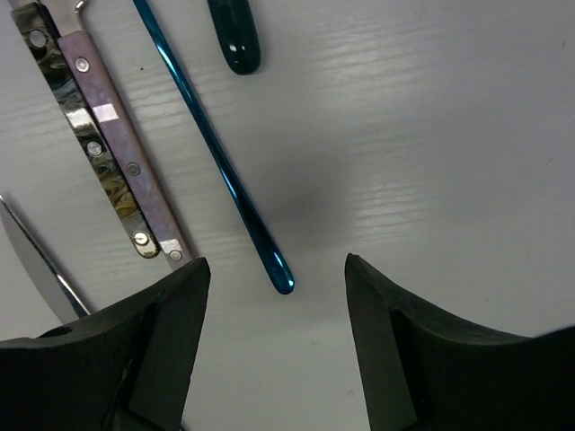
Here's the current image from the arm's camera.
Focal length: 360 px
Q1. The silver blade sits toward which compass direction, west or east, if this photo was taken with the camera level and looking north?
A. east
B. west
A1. B. west

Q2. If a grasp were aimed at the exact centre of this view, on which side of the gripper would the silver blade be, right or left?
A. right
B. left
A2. B. left

